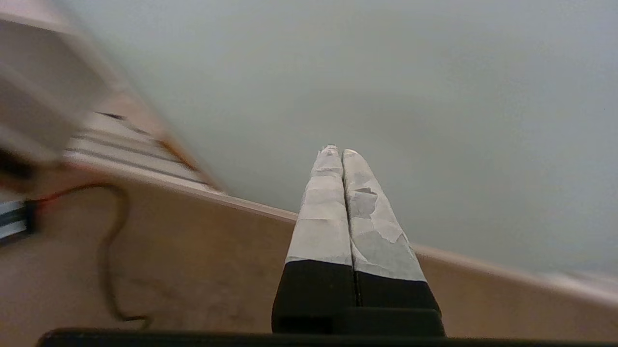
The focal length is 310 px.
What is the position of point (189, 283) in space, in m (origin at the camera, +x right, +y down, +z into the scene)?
(-0.321, 0.289, 0.834)

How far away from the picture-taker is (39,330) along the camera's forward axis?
789 millimetres

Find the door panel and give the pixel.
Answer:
(386, 72)

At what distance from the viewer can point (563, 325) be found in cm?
82.4

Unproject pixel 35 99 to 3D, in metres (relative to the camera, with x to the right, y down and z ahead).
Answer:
(-0.669, -0.188, 0.754)

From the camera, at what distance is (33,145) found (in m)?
0.807

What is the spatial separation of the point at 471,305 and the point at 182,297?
0.771 metres

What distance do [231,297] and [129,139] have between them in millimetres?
542

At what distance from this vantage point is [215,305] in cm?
81.7

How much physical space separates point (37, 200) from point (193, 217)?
443 mm

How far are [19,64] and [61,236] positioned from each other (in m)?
0.461

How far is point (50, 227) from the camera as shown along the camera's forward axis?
2.884 feet

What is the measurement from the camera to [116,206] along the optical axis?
2.965 feet

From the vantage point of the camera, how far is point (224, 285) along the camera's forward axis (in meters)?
0.834

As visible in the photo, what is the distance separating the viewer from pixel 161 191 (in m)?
0.920
